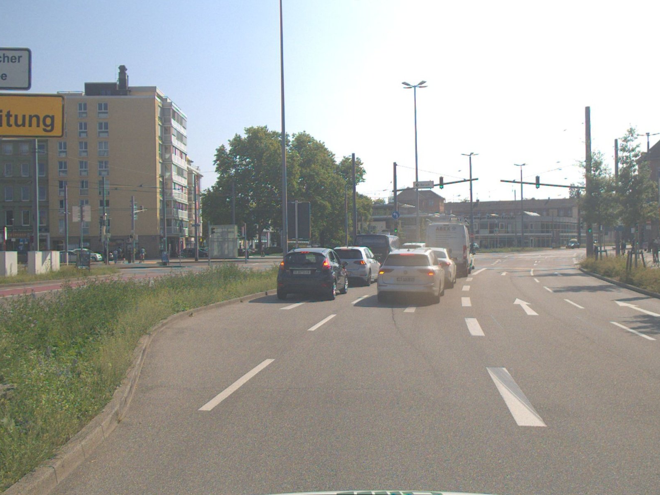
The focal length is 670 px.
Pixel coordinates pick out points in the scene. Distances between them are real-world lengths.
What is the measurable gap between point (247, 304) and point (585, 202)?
27.4 meters

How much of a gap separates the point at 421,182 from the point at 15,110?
44580mm

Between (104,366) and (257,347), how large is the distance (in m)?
3.49

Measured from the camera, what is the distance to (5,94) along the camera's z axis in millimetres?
5558

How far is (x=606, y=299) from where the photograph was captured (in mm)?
19430

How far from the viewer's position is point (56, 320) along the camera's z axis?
9.79 m

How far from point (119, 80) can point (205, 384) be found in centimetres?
337

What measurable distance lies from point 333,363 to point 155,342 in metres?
3.40

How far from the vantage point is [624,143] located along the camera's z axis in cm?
2798

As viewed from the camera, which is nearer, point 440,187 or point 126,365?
point 126,365

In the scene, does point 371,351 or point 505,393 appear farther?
point 371,351

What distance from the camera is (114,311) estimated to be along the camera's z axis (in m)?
10.8

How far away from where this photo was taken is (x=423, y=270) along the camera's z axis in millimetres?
17646

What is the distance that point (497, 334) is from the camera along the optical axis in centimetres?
1160

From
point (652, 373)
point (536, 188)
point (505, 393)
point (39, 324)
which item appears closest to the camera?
point (505, 393)

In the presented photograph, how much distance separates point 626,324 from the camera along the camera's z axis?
13.3 m

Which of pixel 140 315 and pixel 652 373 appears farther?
pixel 140 315

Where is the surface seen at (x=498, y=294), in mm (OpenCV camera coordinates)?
(5331, 1431, 20971)

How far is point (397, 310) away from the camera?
1603cm

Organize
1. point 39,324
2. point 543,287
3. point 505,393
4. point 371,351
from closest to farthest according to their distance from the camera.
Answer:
point 505,393
point 371,351
point 39,324
point 543,287

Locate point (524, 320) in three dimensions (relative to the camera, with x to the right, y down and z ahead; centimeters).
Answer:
(418, 149, 1420)

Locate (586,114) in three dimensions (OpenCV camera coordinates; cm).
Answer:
(1831, -909, 4687)

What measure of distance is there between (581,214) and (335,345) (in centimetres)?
3223
